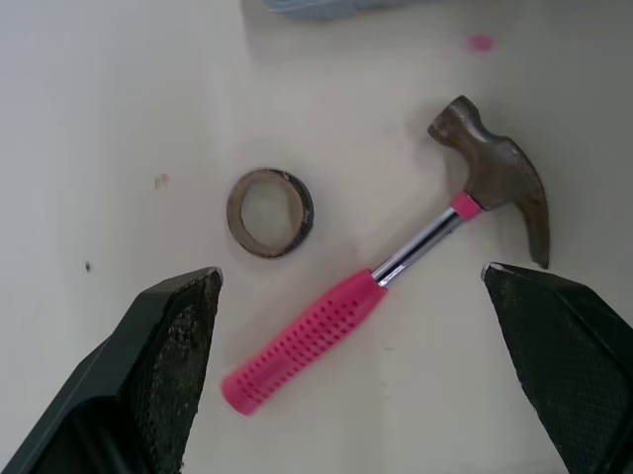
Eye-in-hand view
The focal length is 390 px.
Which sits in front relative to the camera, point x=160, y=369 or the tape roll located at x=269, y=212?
point x=160, y=369
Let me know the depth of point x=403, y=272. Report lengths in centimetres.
17.2 centimetres
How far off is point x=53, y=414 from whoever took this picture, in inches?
2.2 inches
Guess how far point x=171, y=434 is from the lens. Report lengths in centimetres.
6.8 centimetres
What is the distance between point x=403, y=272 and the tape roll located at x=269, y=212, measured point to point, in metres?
0.068 metres
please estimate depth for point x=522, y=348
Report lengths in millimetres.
85 millimetres
